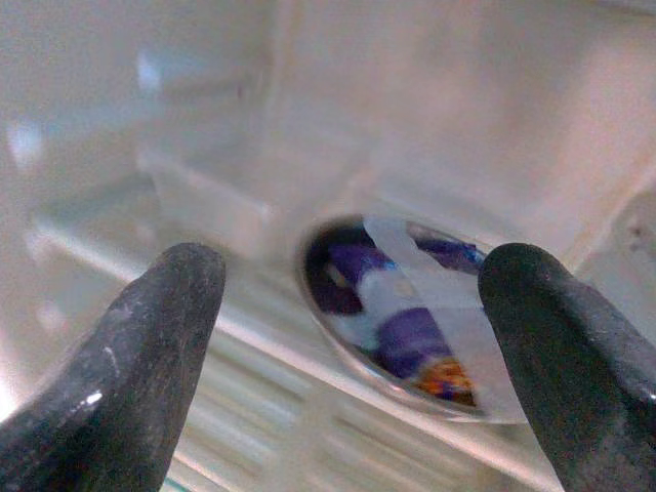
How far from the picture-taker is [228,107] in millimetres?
350

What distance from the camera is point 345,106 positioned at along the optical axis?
396mm

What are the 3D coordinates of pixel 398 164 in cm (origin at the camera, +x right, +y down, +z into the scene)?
(6.7, -7.5, 39.8)

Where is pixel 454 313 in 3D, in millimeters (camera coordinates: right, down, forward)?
(60, 34, 198)

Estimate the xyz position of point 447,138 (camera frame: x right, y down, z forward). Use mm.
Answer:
(108, -94, 375)

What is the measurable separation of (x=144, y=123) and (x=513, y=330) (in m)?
0.261

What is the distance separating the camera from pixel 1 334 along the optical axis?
9.48 inches

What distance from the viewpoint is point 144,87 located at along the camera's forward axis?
0.259 meters

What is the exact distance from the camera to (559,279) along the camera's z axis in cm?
7.8

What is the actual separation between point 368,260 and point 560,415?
15.3cm

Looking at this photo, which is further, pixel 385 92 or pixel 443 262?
pixel 385 92

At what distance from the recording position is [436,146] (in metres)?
0.381

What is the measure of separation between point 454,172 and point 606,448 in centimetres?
34.4

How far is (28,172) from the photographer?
0.698ft

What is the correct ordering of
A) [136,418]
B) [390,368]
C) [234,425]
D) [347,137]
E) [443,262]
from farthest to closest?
[347,137], [234,425], [443,262], [390,368], [136,418]

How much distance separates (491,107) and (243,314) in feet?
0.902

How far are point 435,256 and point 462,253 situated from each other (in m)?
0.025

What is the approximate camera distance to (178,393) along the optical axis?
74mm

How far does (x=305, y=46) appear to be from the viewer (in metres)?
0.386

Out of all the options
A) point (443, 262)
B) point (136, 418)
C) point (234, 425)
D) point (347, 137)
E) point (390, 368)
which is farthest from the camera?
point (347, 137)

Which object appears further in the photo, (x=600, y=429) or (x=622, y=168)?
(x=622, y=168)

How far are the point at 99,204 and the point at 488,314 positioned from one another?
0.790ft
